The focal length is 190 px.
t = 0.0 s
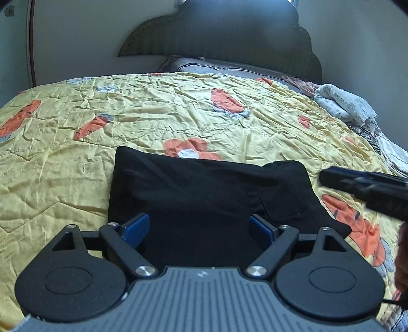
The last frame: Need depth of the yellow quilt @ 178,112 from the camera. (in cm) 40.1 cm
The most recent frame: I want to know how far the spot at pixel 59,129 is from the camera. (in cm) 30.1 cm
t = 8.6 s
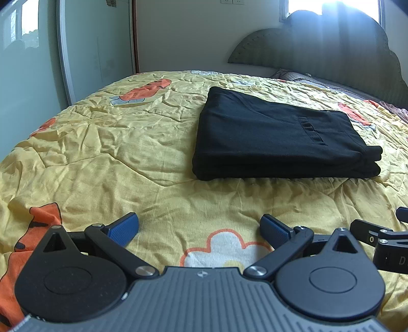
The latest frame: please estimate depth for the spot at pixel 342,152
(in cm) 18.3 cm
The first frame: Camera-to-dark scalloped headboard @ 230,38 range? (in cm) 122.9 cm
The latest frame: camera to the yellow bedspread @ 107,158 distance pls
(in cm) 21.1 cm
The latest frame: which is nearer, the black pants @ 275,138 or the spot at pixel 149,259 The spot at pixel 149,259
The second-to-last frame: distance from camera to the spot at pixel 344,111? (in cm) 74.5 cm
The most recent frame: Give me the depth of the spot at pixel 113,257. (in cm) 6.7 cm
